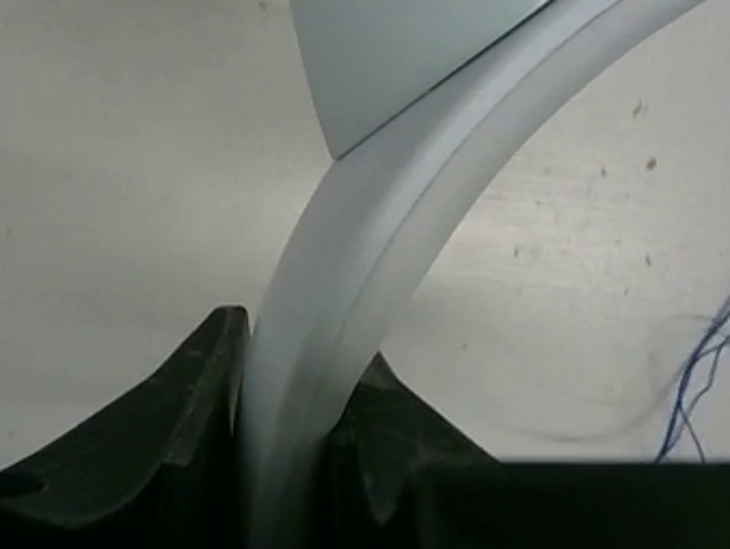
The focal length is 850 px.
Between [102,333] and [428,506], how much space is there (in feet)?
1.180

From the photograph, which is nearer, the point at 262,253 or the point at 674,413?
the point at 262,253

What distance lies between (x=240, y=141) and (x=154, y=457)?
0.302 metres

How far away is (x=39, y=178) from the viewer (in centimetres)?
35.8

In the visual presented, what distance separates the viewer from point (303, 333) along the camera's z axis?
93mm

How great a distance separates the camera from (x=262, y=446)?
3.75 inches

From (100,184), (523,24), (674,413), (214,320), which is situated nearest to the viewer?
(523,24)

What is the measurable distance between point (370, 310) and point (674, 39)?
14.50 inches

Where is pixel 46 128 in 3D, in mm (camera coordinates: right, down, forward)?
(-138, -63, 356)

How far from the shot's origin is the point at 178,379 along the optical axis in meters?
0.108

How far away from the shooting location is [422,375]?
0.404 metres

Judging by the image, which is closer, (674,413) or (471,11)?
(471,11)

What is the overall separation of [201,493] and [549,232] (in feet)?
1.110

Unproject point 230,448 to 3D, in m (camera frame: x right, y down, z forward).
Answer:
(-0.017, 0.022, 0.109)

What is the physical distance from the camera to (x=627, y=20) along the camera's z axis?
0.086 metres

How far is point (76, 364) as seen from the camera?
1.220 ft

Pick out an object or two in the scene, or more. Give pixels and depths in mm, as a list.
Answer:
- teal over-ear headphones (484,117): 86 mm

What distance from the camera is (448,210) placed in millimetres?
89
